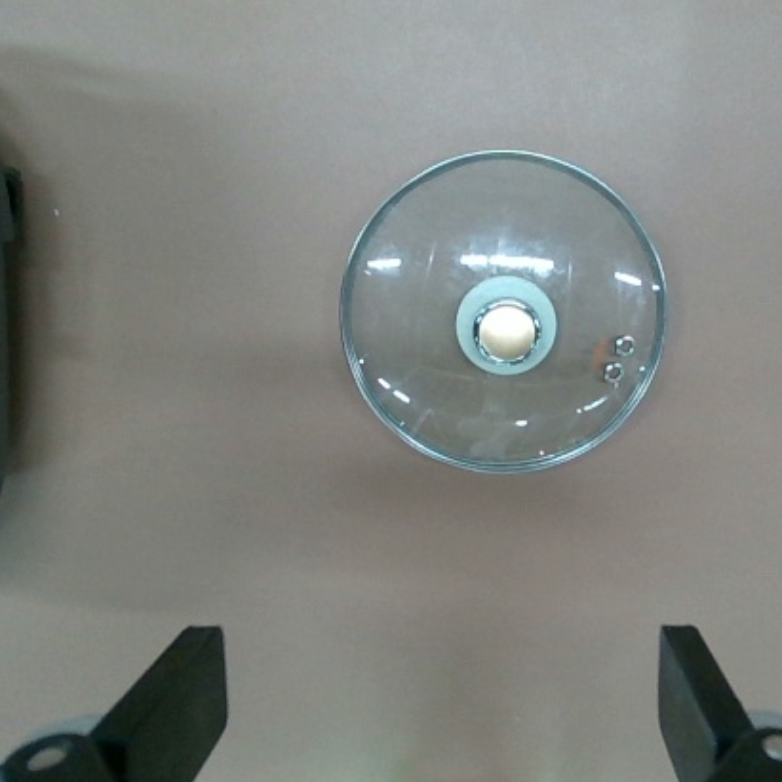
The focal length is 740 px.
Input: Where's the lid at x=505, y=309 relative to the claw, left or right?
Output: Right.
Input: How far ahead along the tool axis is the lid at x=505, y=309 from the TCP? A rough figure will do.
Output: 0.33 m.
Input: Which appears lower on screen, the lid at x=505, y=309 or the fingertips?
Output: The fingertips.
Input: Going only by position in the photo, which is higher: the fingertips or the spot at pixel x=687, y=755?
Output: The fingertips.
